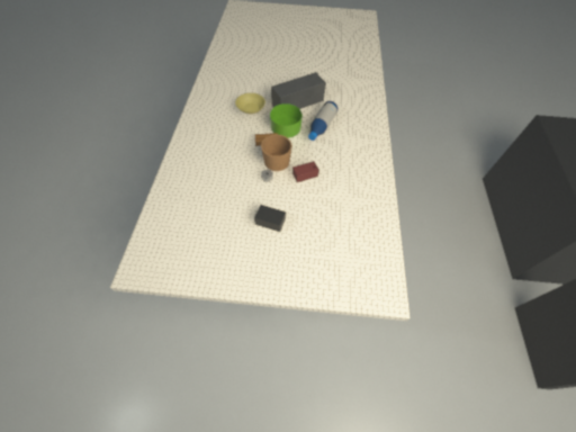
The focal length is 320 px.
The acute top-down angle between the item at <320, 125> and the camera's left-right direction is 64 degrees.
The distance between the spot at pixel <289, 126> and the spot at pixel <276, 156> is 173 mm.
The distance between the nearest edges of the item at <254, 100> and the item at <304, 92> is 26 mm.
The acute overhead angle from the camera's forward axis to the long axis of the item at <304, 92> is 59 degrees.
